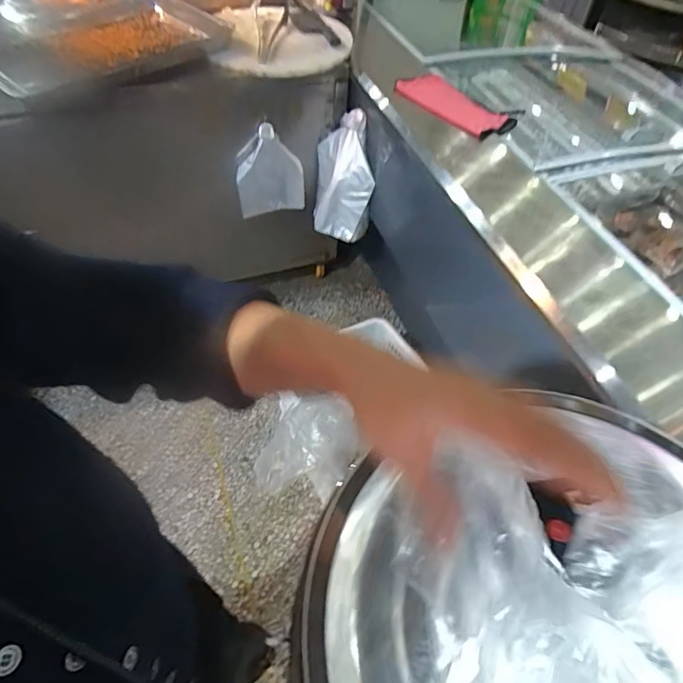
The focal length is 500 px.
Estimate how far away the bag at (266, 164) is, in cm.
148.5
